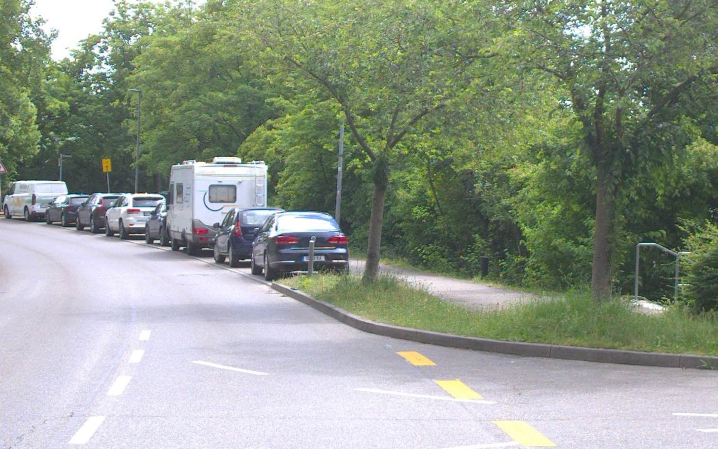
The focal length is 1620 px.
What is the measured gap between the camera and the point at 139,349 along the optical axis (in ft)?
59.6

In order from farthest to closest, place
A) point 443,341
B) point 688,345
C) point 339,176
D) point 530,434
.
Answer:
point 339,176 → point 443,341 → point 688,345 → point 530,434

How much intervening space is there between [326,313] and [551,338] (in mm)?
6970

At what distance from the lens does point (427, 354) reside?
59.7ft

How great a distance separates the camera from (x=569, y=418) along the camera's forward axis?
1289 centimetres

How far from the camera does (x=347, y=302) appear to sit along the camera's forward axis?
2506cm

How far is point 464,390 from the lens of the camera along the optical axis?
14.8 meters

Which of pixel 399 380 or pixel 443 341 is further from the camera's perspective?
pixel 443 341

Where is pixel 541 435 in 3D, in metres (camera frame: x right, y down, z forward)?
(1.33, 1.52, 11.77)

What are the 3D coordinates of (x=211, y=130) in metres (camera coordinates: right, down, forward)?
(-6.85, -4.36, 75.39)

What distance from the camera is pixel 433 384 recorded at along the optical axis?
15473 millimetres

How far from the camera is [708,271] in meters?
23.0

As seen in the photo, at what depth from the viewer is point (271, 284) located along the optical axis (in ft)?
110

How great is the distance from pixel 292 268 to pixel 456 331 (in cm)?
1500

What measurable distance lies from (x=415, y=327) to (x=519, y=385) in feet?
16.8

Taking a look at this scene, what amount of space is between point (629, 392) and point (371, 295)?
11391mm

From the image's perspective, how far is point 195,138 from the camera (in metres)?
73.4

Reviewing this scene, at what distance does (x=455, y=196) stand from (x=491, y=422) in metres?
27.9

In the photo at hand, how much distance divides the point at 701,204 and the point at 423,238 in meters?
17.4

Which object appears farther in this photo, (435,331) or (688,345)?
(435,331)

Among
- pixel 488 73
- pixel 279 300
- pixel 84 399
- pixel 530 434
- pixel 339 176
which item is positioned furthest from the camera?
pixel 339 176

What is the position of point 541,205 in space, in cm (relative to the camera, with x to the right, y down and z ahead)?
(372, -38, 3305)

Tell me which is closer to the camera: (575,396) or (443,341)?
(575,396)
